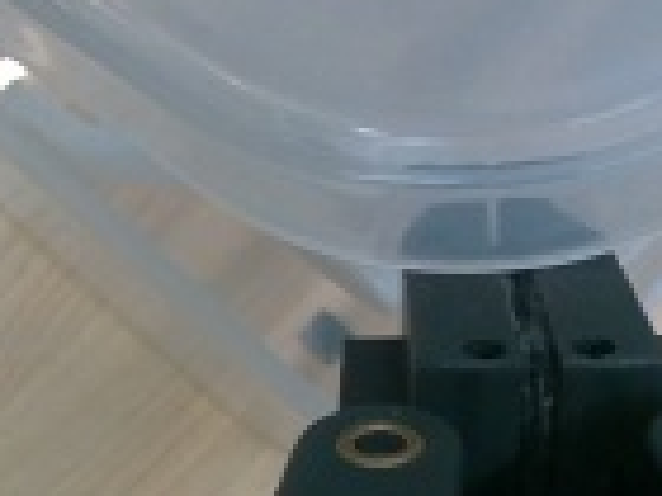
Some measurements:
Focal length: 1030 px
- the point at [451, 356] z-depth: 3.5 inches
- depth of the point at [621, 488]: 3.3 inches
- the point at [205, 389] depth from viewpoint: 9.7 inches
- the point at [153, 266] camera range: 9.8 inches
